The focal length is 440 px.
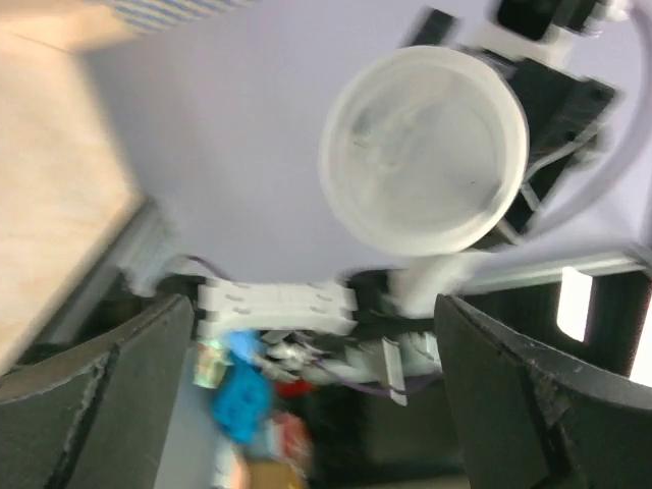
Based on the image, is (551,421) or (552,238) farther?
(552,238)

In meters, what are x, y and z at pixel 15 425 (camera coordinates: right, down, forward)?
(-0.044, 0.025, 0.060)

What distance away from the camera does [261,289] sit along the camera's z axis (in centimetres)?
57.5

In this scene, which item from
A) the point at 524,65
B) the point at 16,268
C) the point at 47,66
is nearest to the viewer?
the point at 524,65

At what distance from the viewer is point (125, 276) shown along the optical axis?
0.643 m

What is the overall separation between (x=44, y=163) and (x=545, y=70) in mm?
530

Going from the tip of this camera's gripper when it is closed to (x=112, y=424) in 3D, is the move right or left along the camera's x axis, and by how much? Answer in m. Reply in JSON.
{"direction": "left", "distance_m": 0.039}

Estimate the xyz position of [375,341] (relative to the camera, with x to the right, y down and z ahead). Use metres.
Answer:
(0.071, 0.141, 0.639)

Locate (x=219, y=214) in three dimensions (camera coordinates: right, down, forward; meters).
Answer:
(-0.210, -0.059, 0.858)

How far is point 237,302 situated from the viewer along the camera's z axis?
21.72 inches

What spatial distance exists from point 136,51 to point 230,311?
46.5cm

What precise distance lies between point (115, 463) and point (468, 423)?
85mm

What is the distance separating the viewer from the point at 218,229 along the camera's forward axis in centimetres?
87.5

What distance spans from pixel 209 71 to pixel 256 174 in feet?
0.636

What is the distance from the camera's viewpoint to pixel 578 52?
714 mm

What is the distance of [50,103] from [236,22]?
0.996 feet

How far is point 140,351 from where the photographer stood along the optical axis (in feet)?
0.337

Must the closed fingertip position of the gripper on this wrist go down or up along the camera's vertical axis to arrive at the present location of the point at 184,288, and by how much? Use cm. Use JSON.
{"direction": "down", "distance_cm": 3.6}

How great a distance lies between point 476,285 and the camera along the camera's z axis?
0.957 meters

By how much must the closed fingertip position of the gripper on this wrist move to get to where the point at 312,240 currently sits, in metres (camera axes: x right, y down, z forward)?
(-0.024, -0.026, 0.745)

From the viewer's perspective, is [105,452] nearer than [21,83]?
Yes

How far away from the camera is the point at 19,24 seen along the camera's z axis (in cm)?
50.5

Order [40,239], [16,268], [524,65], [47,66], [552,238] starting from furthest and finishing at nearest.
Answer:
[552,238] → [47,66] → [40,239] → [16,268] → [524,65]

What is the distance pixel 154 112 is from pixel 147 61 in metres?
0.083

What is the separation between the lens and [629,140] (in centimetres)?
79.7

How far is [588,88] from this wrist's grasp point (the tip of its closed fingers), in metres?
0.215

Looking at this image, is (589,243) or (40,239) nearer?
(40,239)
